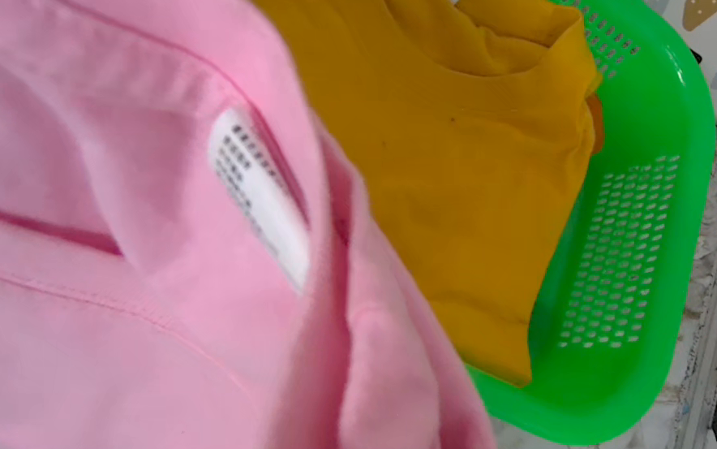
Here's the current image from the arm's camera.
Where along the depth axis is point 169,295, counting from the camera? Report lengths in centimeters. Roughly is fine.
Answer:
Its depth is about 12 centimeters.
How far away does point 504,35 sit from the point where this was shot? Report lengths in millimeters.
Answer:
Depth: 358 millimeters.
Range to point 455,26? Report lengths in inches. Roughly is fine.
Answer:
Around 14 inches.
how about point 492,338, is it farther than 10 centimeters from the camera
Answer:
Yes
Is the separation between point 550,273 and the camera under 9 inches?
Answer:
No
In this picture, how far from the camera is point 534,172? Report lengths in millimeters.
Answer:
It's about 334 millimeters away.
